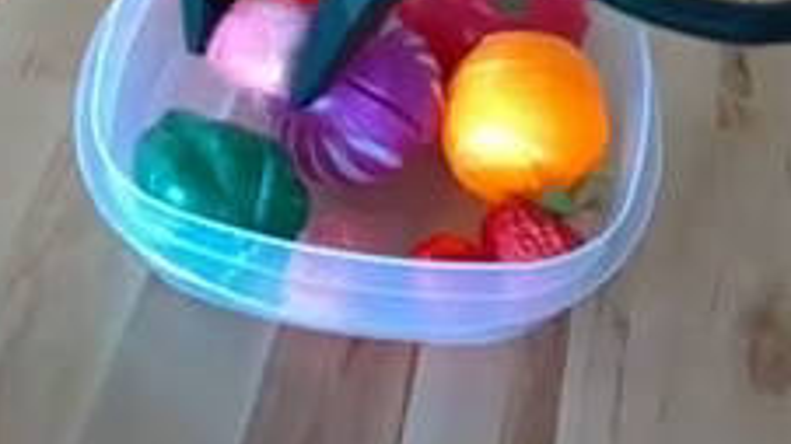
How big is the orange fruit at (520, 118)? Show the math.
Actual size ~ 4.8 cm
Opposite edges: (442, 118), (607, 118)
Size in the image = 607 - 442 = 165 px
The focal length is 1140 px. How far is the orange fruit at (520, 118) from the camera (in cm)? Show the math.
Distance = focal length * actual size / size in the image = 1140 * 4.8 / 165 = 33.2 cm
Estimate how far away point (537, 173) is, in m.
0.33
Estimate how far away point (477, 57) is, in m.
0.34
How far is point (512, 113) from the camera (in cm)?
32.7
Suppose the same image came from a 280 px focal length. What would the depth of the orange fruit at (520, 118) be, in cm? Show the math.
Distance = focal length * actual size / size in the image = 280 * 4.8 / 165 = 8.1 cm
